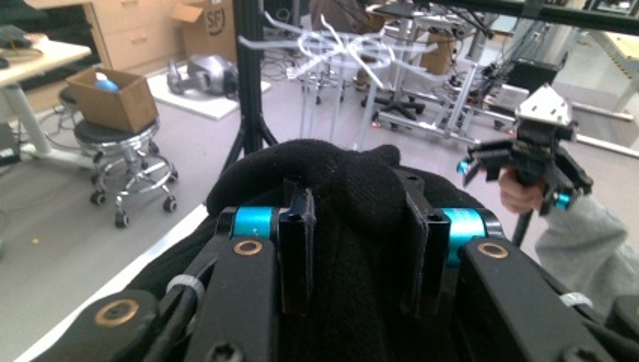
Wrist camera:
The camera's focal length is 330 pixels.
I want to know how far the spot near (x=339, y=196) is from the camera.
0.09 metres.
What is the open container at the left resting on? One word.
Stool
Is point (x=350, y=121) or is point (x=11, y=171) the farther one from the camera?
Point (x=350, y=121).
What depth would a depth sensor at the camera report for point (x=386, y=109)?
2.45 metres.
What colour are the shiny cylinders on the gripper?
Bright blue
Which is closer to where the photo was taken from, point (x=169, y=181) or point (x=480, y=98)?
Point (x=169, y=181).
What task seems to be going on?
The gripper is handling a soft black fabric item.
